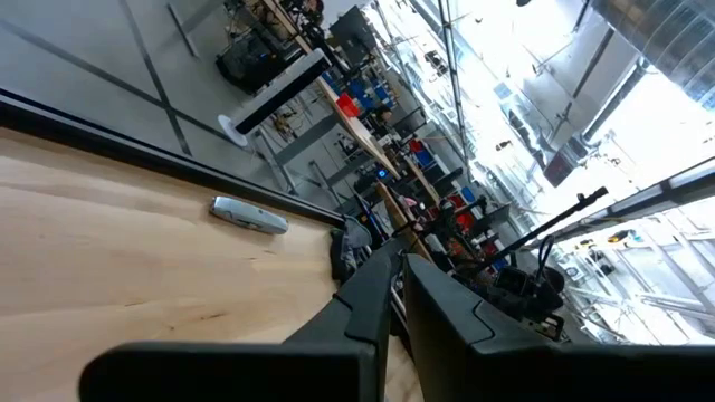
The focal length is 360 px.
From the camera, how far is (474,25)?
365.5 centimetres

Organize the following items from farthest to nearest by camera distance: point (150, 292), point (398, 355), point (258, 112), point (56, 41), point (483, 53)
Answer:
1. point (483, 53)
2. point (258, 112)
3. point (56, 41)
4. point (398, 355)
5. point (150, 292)

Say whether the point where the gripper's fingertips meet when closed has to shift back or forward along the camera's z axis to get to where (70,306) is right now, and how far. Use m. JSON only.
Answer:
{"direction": "forward", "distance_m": 0.112}

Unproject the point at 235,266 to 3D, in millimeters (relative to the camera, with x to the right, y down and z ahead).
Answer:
(-138, 69, 397)

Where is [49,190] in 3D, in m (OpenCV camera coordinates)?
(-0.224, -0.010, 0.258)

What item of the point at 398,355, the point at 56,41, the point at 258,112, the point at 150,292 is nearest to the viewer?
the point at 150,292

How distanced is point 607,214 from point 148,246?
148.56 inches

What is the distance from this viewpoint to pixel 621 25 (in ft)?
6.162

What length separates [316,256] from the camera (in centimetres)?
61.9

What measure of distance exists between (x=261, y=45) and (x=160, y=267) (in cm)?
287.1

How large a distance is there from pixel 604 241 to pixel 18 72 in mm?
4608

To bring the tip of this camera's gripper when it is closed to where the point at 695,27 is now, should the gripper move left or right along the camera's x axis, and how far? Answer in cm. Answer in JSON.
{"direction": "right", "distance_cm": 149.6}

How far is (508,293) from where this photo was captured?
0.577m

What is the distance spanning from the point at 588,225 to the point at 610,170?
0.589 meters

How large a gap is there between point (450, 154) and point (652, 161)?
1.940 meters

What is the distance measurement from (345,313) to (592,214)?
3.939 meters

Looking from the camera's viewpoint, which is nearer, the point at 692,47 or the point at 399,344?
the point at 399,344

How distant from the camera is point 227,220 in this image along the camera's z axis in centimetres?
44.0

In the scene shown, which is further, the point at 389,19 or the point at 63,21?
the point at 389,19

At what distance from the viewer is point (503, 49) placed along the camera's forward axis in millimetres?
3613

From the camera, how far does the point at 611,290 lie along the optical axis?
3766 millimetres

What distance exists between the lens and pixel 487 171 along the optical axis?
13.819 feet

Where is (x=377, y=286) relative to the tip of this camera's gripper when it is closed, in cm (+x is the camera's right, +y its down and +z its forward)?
(-0.6, -0.1, -3.0)

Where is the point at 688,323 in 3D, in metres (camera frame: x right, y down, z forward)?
(3.050, 1.112, 3.327)

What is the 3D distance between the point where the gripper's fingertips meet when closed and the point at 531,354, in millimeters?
71

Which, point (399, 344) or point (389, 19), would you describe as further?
point (389, 19)

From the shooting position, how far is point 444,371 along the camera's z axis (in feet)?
0.216
